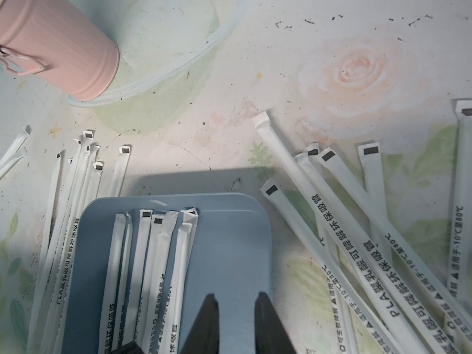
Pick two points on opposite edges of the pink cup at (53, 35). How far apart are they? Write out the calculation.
Actual size: about 9.4 cm
Edge pixels: (22, 76), (75, 7)
Size in the image = sqrt((75 - 22)^2 + (76 - 7)^2) = 87 px
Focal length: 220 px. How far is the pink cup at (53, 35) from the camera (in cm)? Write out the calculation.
Depth = focal length * actual size / size in the image = 220 * 9.4 / 87 = 23.8 cm
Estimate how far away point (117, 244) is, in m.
0.24
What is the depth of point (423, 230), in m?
0.16
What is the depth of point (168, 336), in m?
0.20
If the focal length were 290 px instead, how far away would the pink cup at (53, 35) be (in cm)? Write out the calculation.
Depth = focal length * actual size / size in the image = 290 * 9.4 / 87 = 31.3 cm
